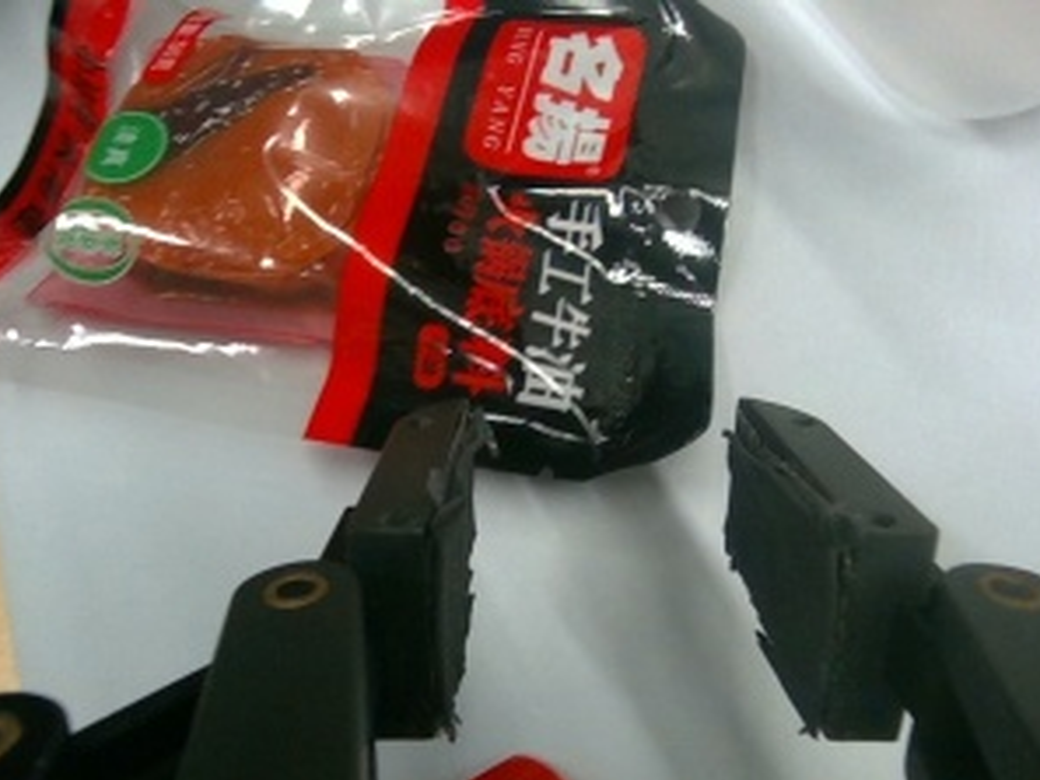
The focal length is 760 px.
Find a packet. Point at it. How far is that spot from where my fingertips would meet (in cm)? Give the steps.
Where the fingertips would meet: pixel (597, 463), depth ≈ 11.2 cm
Packet: pixel (400, 187), depth ≈ 14.3 cm
Forward = object depth - fingertip depth = 14.3 - 11.2 = 3.1 cm
Right of the fingertips ≈ -3.5 cm
Down from the fingertips ≈ -5.0 cm
Distance = sqrt(forward^2 + right^2 + down^2) = sqrt(3.1^2 + (-3.5)^2 + (-5.0)^2) = 6.8 cm
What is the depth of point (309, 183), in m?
0.141
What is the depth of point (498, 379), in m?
0.131
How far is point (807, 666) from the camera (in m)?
0.077
